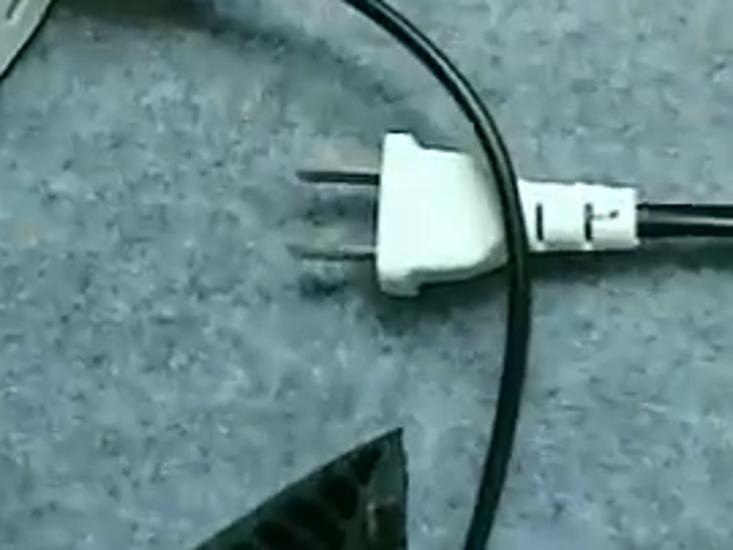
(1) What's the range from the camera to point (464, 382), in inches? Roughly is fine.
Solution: 7 in
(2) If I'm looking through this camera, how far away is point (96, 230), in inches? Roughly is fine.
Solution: 8 in
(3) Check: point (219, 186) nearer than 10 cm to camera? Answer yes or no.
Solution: no
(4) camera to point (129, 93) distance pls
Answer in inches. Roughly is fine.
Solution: 9 in
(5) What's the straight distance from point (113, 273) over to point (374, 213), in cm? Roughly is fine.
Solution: 5 cm
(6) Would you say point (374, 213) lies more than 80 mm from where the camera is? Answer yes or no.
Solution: yes
